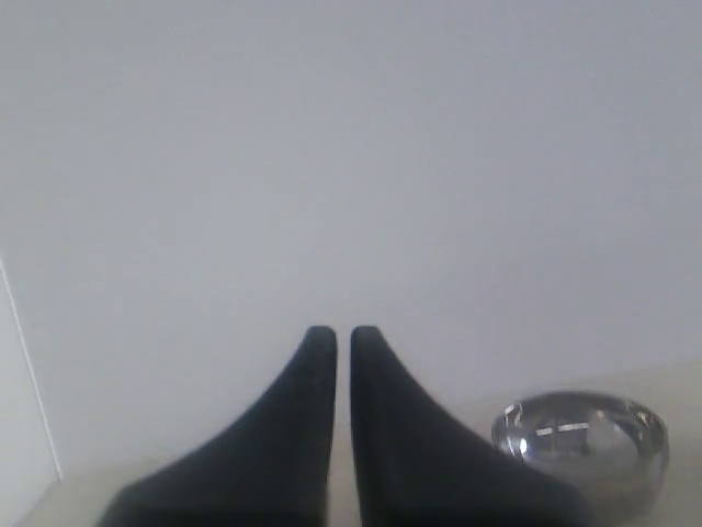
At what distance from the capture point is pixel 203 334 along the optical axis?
0.694 metres

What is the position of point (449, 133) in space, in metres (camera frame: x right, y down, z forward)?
(0.115, -0.122, 0.622)

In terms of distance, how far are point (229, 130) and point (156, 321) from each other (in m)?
0.261

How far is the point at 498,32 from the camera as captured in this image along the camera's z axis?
591mm

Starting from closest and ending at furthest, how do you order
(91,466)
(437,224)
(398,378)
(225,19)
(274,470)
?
(274,470) < (398,378) < (225,19) < (437,224) < (91,466)

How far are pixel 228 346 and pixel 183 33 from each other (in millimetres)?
379

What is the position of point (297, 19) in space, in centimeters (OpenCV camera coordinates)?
(-5.6, -23.9, 59.1)

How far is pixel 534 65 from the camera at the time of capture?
59.8 cm

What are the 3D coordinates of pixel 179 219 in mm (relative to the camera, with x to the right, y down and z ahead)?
(-204, -24, 653)

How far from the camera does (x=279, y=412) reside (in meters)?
0.080

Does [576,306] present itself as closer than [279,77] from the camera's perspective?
No

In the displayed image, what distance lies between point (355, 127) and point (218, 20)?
189 mm

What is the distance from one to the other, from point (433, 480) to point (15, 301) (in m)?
0.754

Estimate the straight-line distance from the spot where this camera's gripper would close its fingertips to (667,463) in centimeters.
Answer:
48.8

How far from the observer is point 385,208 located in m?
0.648

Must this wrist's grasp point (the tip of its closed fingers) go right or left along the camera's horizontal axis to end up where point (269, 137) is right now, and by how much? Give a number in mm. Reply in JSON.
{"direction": "left", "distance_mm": 94}

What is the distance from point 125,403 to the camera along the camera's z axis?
0.717 m

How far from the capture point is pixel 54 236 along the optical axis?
2.168 ft

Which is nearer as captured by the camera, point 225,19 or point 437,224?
point 225,19

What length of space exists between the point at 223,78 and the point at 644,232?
20.79 inches

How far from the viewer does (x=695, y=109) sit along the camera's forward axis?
61.5 centimetres

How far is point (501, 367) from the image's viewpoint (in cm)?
70.1

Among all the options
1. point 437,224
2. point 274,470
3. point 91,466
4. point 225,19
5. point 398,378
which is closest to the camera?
point 274,470

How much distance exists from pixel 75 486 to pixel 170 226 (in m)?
0.375

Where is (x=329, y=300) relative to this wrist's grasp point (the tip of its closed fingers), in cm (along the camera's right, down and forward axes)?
(-2.6, 4.5, 56.0)

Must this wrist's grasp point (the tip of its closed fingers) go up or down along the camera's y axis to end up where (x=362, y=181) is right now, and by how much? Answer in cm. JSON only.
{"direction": "up", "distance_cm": 10.0}
